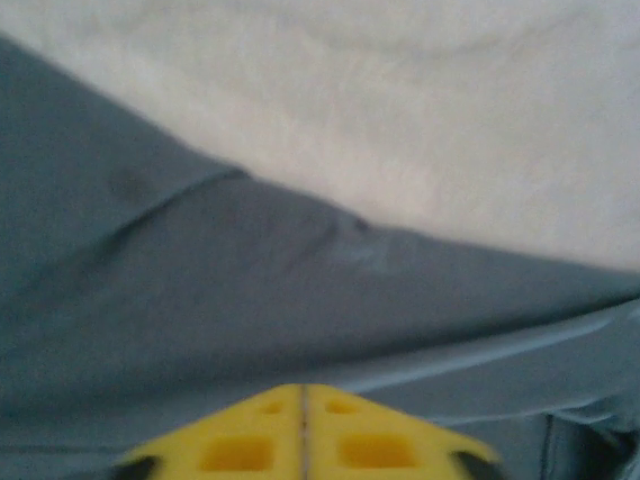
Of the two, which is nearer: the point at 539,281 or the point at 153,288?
the point at 153,288

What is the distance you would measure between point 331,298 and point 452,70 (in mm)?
127

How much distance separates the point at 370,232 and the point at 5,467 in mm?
169

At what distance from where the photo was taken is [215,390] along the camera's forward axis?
0.18 metres

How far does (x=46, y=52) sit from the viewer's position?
147 millimetres

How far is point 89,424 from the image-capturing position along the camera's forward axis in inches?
6.32

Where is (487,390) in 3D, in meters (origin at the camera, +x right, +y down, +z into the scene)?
(0.092, 0.083, 0.246)

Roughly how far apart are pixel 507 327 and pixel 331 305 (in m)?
0.11

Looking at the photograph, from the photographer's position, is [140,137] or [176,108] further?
[176,108]

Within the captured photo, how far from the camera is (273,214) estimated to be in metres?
0.18

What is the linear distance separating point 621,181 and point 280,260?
22.9cm

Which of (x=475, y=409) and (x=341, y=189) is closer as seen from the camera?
(x=341, y=189)

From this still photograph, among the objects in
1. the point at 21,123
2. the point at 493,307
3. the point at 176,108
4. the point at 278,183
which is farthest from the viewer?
the point at 493,307

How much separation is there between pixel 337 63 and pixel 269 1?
3.8cm

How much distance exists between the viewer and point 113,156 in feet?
0.47

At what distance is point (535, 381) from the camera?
0.837 feet

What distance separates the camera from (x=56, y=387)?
154mm

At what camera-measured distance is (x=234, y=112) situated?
177 millimetres

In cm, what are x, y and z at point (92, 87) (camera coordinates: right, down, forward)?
(-8.2, -5.5, 15.5)

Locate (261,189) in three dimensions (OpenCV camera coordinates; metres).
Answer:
(-0.024, -0.021, 0.179)

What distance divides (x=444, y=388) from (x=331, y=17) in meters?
0.19

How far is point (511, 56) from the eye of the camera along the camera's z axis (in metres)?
0.23

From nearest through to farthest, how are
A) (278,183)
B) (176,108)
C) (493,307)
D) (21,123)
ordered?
(21,123) < (176,108) < (278,183) < (493,307)
